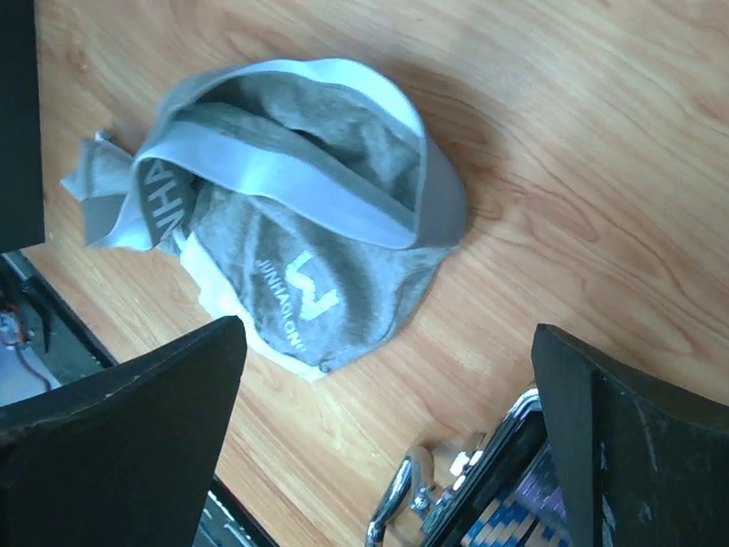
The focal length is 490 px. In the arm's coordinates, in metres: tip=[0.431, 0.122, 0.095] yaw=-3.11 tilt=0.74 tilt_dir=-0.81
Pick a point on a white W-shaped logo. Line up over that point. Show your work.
White W-shaped logo: at (316, 307)
Going straight down, the gripper lands at: (483, 261)
Error right in the image: about -0.081 m
Error up in the image: about -0.033 m
Image right, in the arm's axes = (cos(yaw), sin(yaw)) = (cos(-3.11), sin(-3.11)) = (-1.000, -0.032)
Image up, in the arm's axes = (-sin(yaw), cos(yaw)) = (0.032, -1.000)
Move = error right * image right + error up * image up = -0.081 * (-1.000, -0.032) + (-0.033) * (0.032, -1.000) = (0.080, 0.036) m
New position = tip + move = (0.431, 0.122) + (0.080, 0.036) = (0.511, 0.158) m
Length of the move = sqrt(0.080^2 + 0.036^2) = 0.088 m
Lined up already (within 0.02 m)? 0.088 >= 0.02, so no
